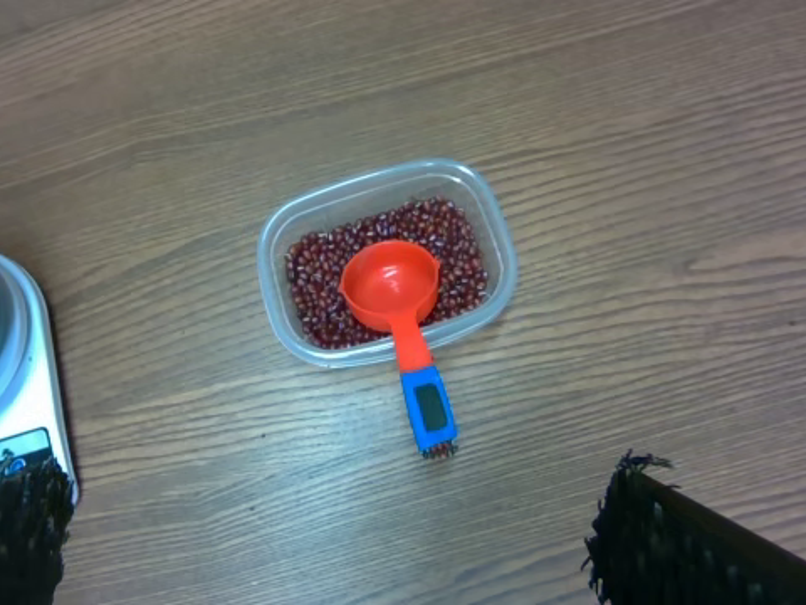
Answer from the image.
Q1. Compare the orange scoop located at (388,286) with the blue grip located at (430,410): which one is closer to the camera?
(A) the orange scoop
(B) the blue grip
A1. B

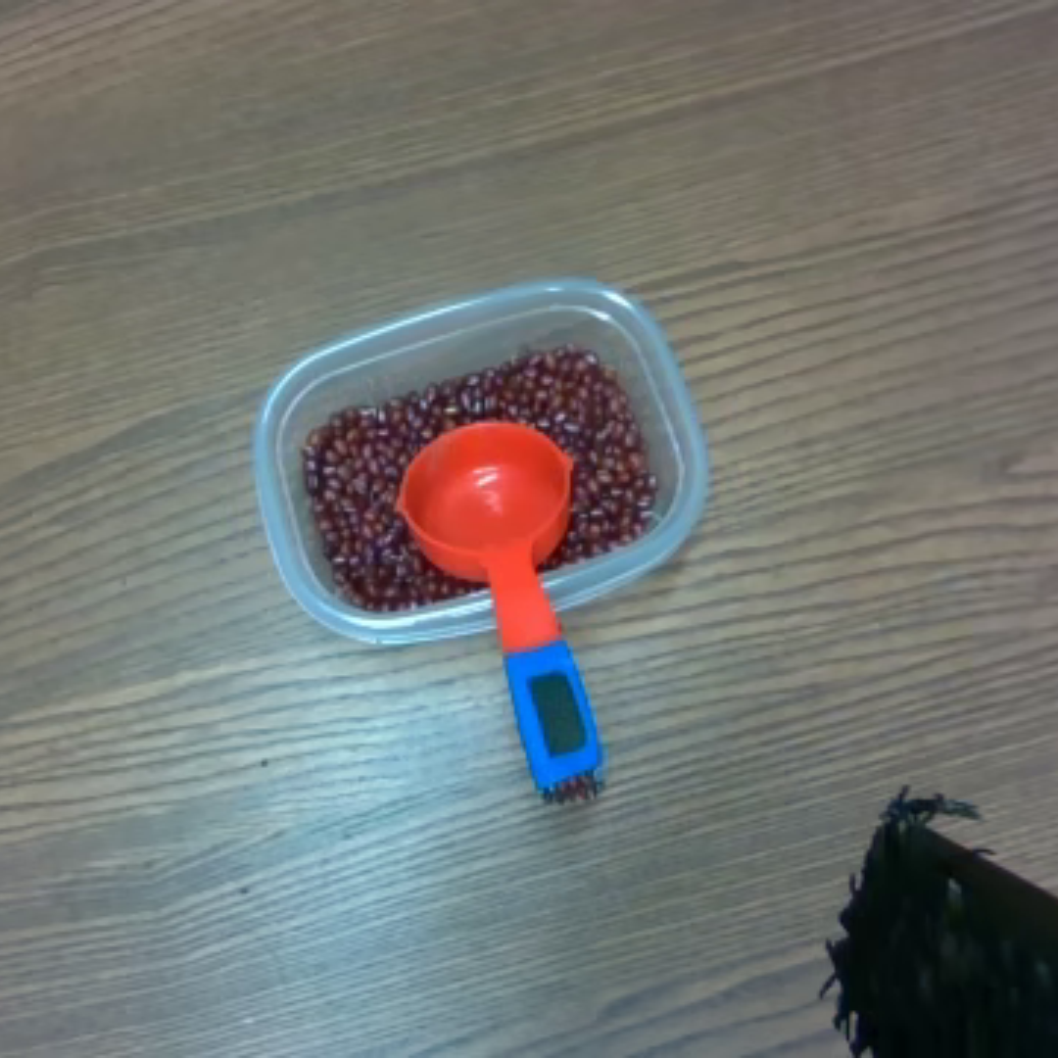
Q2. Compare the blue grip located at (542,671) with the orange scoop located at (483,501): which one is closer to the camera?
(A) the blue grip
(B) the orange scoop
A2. A

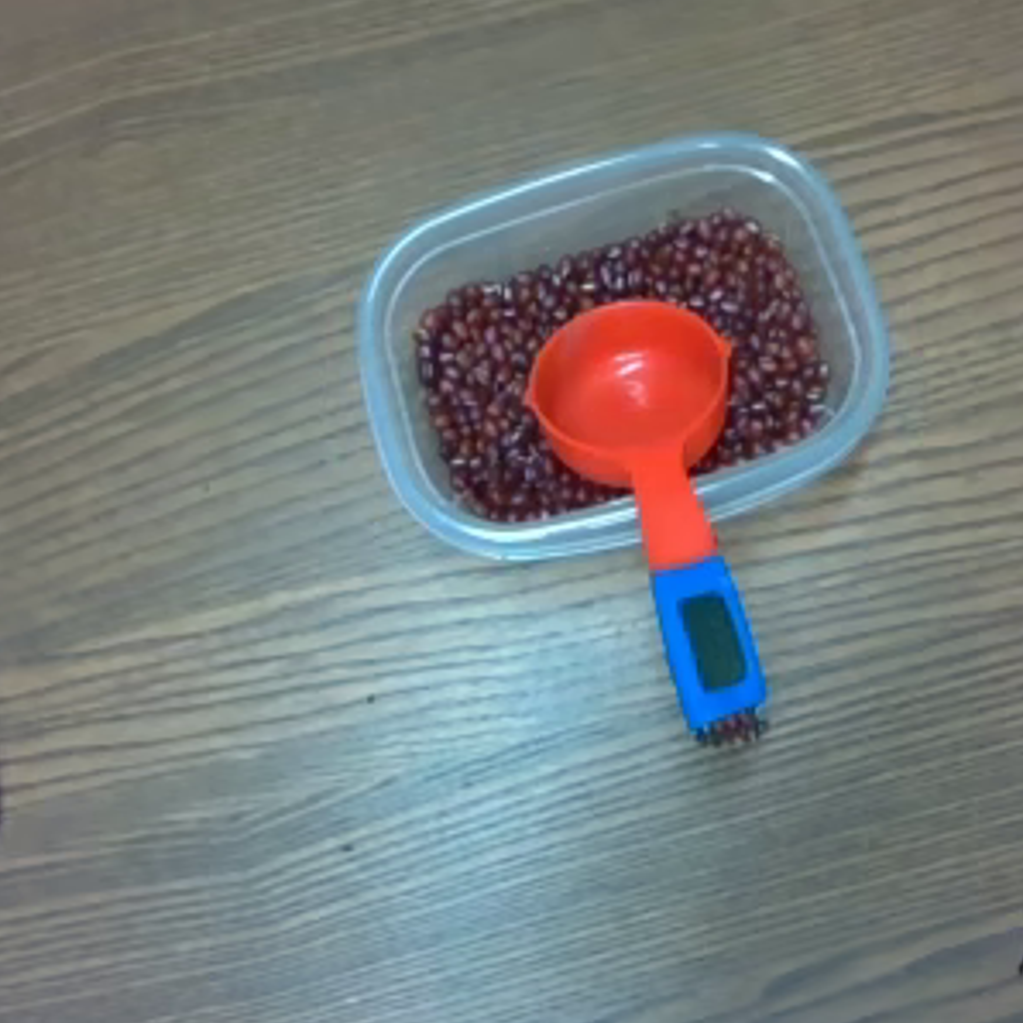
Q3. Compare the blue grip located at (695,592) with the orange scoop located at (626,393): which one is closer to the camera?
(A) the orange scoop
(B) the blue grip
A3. B

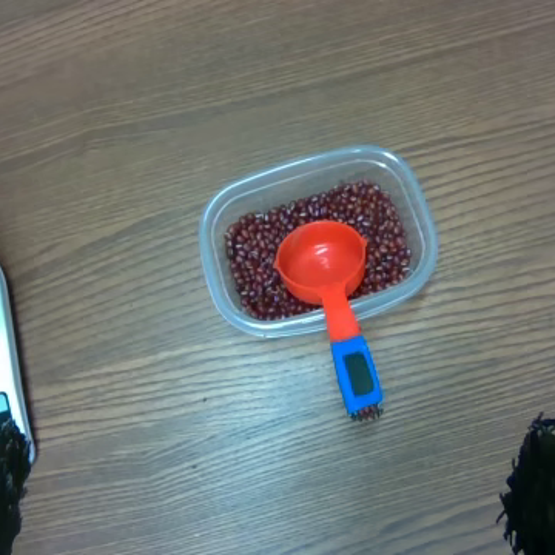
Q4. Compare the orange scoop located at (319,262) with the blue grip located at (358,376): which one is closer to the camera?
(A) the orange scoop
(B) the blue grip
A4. B

